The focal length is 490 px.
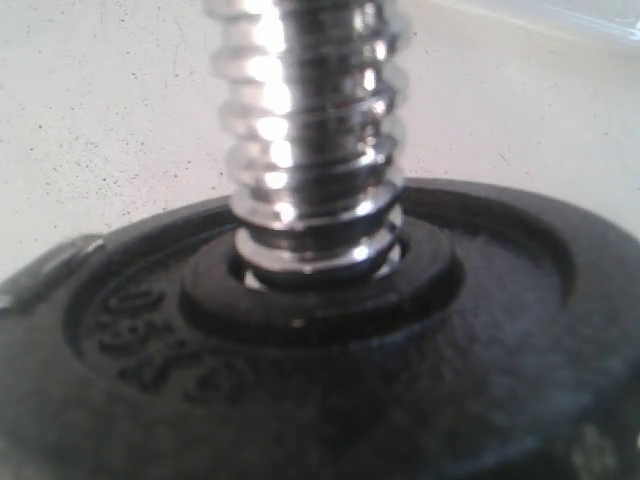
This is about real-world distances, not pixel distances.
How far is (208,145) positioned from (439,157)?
9.8 cm

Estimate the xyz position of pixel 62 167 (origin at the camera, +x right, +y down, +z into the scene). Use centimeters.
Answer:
(-10.2, -2.0, 19.8)

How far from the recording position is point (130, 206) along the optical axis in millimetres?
200

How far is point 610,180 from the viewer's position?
0.716 feet

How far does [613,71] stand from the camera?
223 millimetres

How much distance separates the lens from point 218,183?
0.203m

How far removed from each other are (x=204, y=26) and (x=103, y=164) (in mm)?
71

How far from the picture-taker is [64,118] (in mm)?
200

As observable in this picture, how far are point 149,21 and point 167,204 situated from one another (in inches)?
3.00

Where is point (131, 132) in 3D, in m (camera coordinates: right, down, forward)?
(-0.076, -0.035, 0.202)

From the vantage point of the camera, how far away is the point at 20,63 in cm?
20.0

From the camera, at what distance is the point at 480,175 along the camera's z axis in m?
0.213

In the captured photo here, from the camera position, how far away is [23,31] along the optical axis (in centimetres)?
20.1

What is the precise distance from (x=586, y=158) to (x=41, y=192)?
0.229 metres
